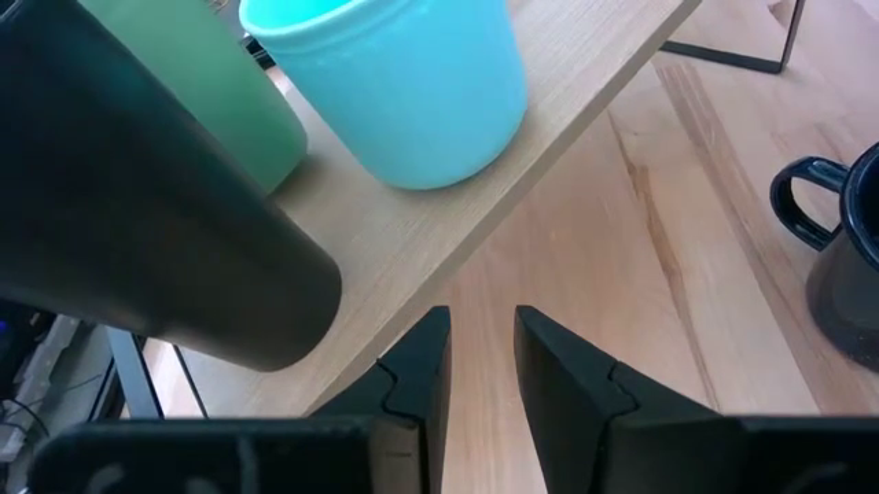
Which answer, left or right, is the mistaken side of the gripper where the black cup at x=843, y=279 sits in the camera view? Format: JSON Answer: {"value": "left"}
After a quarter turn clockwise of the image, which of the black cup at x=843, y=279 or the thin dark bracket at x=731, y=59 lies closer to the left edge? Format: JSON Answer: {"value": "the black cup"}
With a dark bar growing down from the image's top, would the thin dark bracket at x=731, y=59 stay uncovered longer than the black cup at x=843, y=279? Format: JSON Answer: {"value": "no"}
